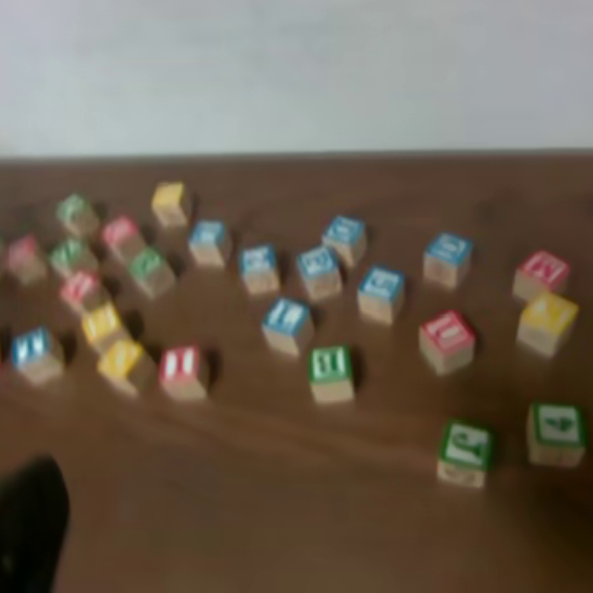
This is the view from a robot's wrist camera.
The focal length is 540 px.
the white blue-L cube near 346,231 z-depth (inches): 18.9
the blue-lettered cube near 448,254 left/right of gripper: right
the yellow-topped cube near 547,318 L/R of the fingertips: right
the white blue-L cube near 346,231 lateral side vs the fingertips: right
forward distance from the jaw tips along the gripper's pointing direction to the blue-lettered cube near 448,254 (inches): 13.6
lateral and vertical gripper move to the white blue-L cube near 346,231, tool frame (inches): 0.8 to the right / 3.0 down
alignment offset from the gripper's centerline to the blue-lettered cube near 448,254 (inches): 4.1 to the right / 3.3 down
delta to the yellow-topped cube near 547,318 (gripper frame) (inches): 6.5 to the right / 4.2 down / 10.9 forward
